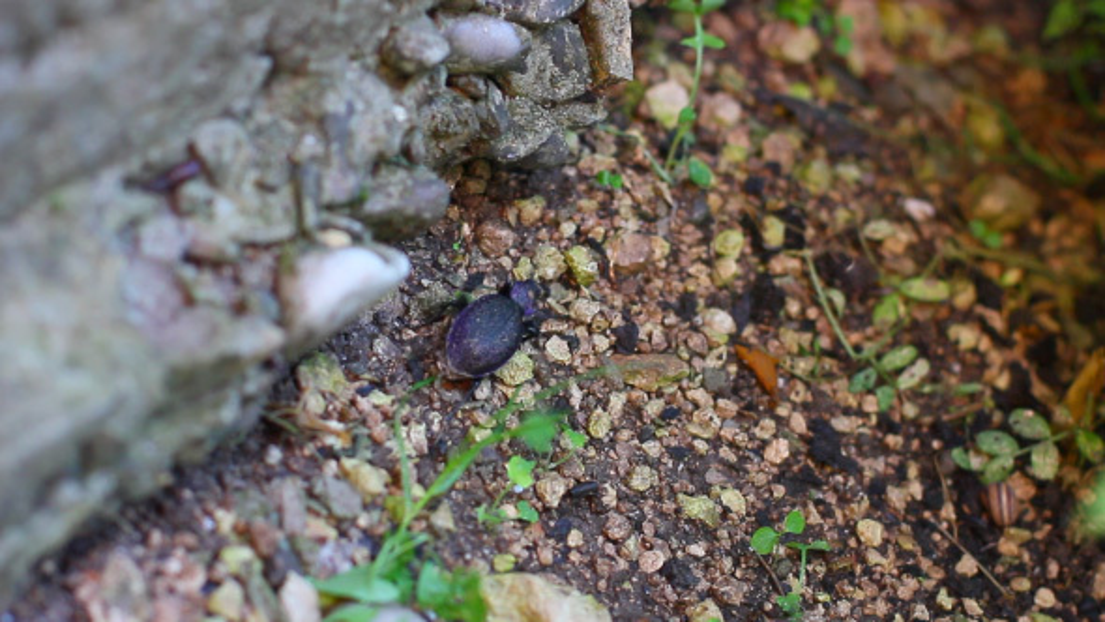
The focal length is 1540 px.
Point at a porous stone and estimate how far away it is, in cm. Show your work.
Location: (403, 203)
Opposite edges: (354, 218), (448, 186)
Apparent size = √((448 − 354)² + (218 − 186)²) = 99 px
Physical size ≈ 2.0 cm
Depth = focal length × physical size ÷ apparent size = 1540 × 2.0 ÷ 99 = 31.1 cm
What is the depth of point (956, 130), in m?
0.462
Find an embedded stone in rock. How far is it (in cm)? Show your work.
Location: (338, 287)
Opposite edges: (285, 321), (401, 253)
Apparent size = √((401 − 285)² + (321 − 253)²) = 134 px
Physical size ≈ 2.4 cm
Depth = focal length × physical size ÷ apparent size = 1540 × 2.4 ÷ 134 = 27.6 cm
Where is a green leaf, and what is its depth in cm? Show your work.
Location: (358, 587)
Opposite edges: (311, 581), (399, 592)
Apparent size = √((399 − 311)² + (592 − 581)²) = 89 px
Physical size ≈ 1.7 cm
Depth = focal length × physical size ÷ apparent size = 1540 × 1.7 ÷ 89 = 29.4 cm
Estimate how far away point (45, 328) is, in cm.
25.0
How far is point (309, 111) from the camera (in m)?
0.291
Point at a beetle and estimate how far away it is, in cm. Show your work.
Location: (491, 330)
Opposite edges: (446, 373), (536, 283)
Apparent size = √((536 − 446)² + (373 − 283)²) = 127 px
Physical size ≈ 2.8 cm
Depth = focal length × physical size ÷ apparent size = 1540 × 2.8 ÷ 127 = 34.0 cm
